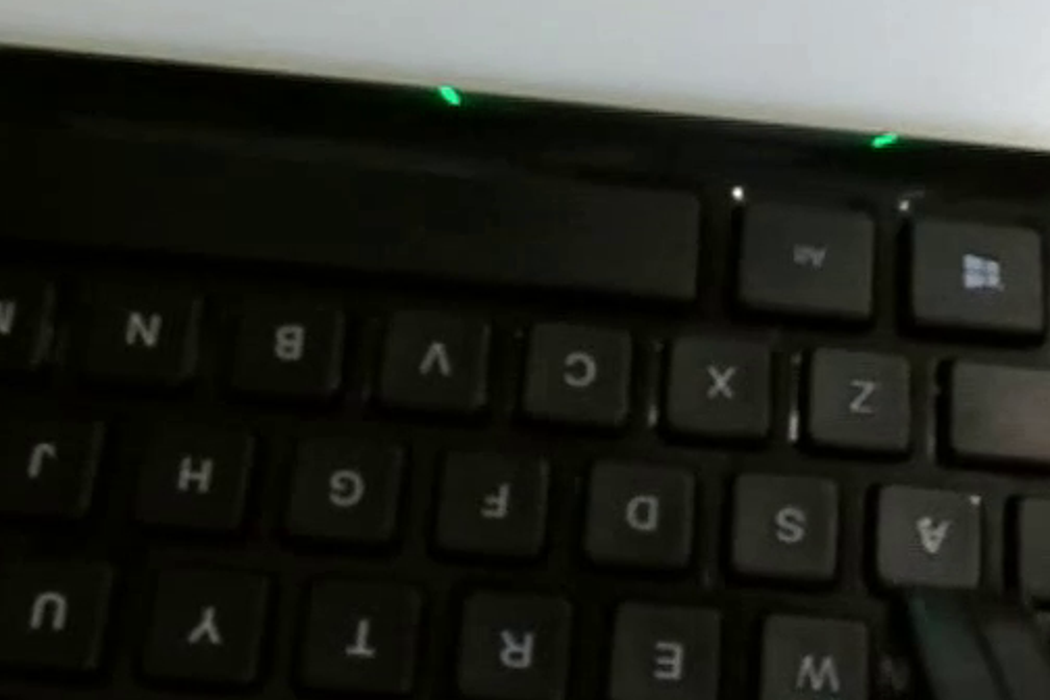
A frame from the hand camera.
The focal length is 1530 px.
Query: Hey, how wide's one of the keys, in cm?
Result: 1.4 cm
